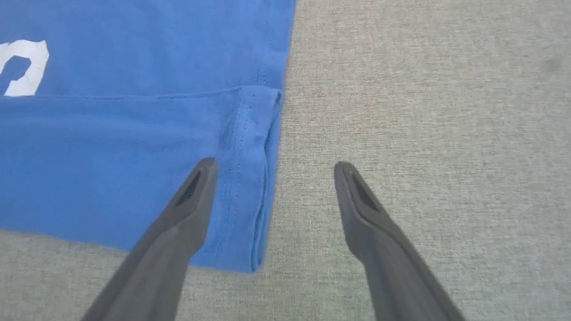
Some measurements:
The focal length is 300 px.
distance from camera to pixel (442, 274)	14cm
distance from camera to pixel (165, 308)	7cm
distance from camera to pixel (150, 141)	17cm
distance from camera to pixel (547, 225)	14cm
